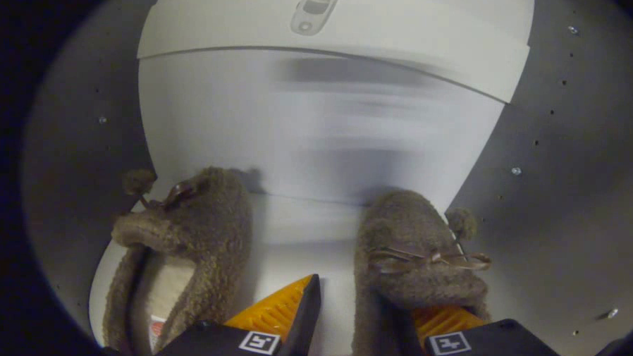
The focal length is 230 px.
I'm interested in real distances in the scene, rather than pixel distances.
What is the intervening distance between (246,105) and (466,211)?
0.741 ft

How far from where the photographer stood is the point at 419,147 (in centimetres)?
18.2

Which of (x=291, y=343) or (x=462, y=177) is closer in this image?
(x=291, y=343)

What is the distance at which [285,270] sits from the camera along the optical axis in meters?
0.16

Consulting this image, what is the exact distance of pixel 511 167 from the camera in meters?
0.13

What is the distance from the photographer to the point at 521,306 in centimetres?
8.6

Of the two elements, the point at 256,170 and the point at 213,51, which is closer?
the point at 213,51

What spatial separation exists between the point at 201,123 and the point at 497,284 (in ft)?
0.96

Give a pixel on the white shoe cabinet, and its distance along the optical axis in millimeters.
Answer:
(331, 137), 184 millimeters

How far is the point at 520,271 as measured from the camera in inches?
4.00

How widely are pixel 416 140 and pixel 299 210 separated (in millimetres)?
129

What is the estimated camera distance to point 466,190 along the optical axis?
193 millimetres

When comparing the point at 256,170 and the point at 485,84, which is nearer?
the point at 485,84

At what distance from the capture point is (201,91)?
0.16 meters

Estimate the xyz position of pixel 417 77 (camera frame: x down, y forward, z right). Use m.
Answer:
(-0.087, 0.143, 0.070)

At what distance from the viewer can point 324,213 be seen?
21.9 cm

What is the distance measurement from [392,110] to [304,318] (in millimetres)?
167

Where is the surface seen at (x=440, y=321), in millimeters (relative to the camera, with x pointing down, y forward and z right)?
(73, 71, 51)
